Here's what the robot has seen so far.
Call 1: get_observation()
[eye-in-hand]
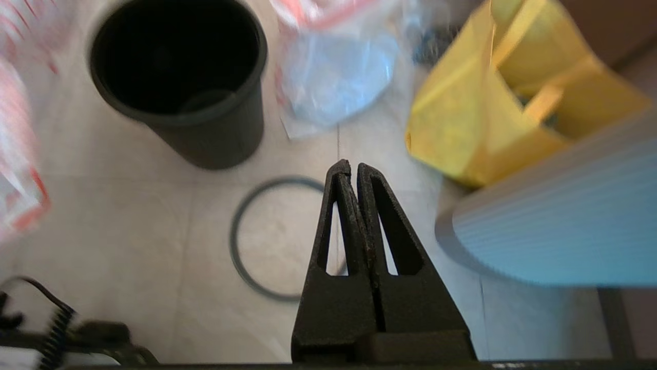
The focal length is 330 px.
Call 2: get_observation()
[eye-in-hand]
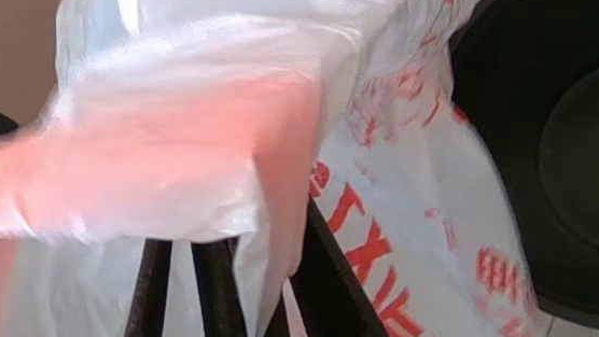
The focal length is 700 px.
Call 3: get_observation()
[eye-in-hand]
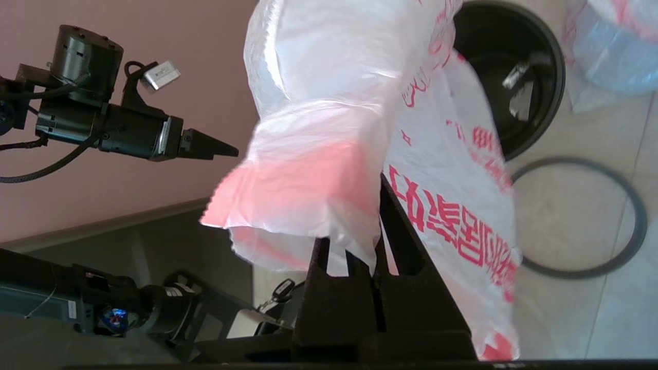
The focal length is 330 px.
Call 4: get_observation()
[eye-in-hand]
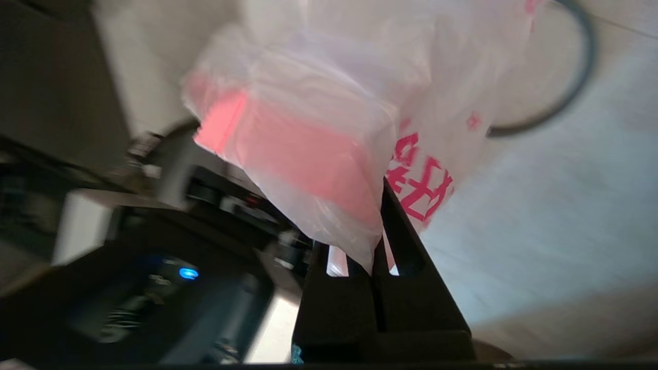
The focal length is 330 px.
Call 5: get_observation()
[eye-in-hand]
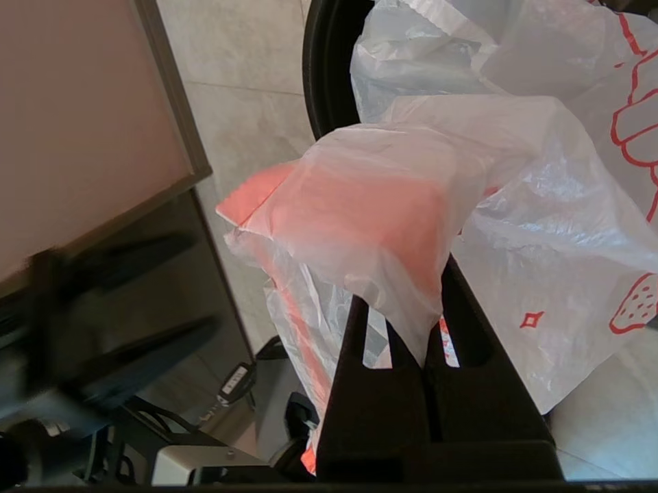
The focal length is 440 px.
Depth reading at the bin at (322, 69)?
Roughly 31.6 cm from the viewpoint.
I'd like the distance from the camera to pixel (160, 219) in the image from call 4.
46.9 cm from the camera.
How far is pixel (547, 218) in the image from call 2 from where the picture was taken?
It's roughly 71.6 cm from the lens.
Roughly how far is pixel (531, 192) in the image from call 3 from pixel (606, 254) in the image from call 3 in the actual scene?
Somewhere around 17.7 cm.
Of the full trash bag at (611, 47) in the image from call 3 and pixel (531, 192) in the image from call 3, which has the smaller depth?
The full trash bag at (611, 47) in the image from call 3 is closer.
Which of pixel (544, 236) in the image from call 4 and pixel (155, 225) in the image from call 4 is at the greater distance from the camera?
I think pixel (544, 236) in the image from call 4.
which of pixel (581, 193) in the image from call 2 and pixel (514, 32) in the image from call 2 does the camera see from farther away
That would be pixel (581, 193) in the image from call 2.
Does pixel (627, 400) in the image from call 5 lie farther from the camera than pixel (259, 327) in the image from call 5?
no
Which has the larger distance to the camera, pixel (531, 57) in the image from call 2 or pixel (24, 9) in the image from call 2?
Pixel (24, 9) in the image from call 2 is farther.
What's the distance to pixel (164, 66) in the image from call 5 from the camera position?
That's 83.3 cm.
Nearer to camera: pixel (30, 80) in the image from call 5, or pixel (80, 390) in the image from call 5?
Pixel (80, 390) in the image from call 5 is closer.
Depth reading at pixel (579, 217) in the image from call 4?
Close to 66.7 cm.
